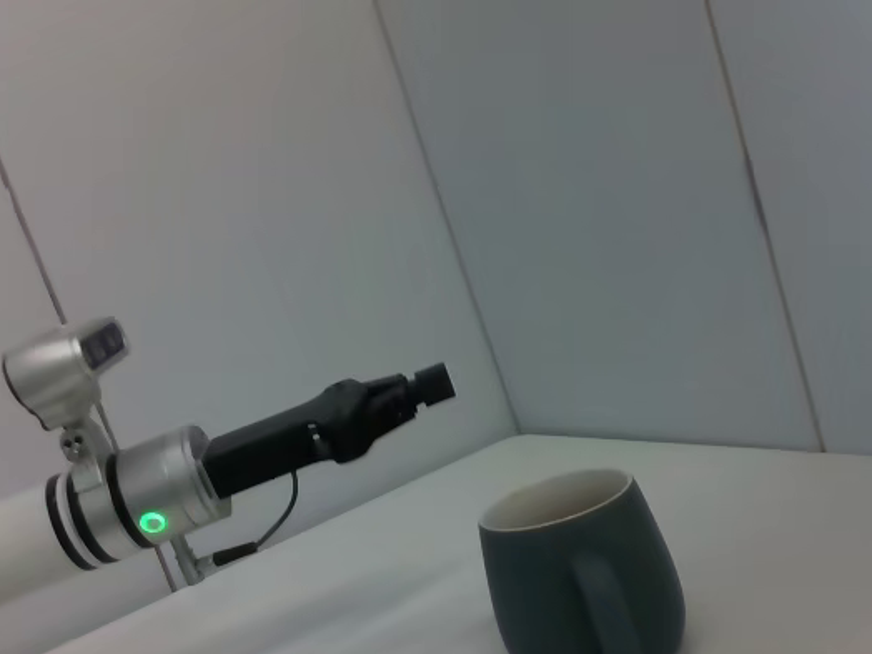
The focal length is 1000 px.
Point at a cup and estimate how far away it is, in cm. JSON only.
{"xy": [579, 569], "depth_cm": 45.6}
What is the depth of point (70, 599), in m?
0.85
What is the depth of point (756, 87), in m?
0.62
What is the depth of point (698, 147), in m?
0.68
